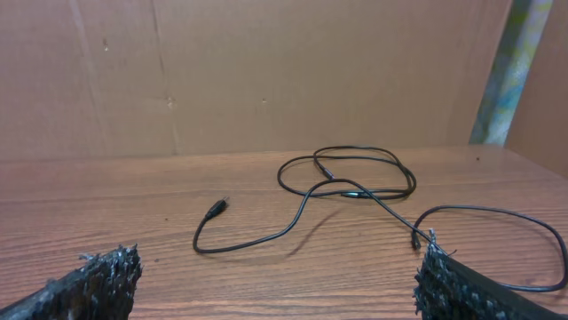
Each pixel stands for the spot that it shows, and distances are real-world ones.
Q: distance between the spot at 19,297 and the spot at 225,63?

~0.453m.

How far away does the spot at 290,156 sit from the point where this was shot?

~0.612m.

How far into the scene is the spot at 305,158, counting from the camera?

~0.605m.

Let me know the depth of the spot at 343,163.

~0.581m.

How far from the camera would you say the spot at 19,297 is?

~0.301m.

